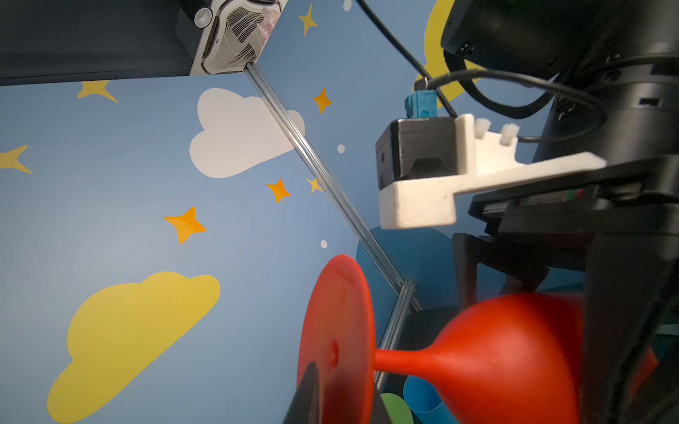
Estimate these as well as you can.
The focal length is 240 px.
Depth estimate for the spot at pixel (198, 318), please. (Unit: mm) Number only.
433

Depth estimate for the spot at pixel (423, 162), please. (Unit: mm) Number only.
97

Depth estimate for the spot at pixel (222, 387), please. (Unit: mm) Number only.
425

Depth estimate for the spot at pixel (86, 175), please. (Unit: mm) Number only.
390

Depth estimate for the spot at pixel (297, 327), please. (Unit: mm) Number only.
562

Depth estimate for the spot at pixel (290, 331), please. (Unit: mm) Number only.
545

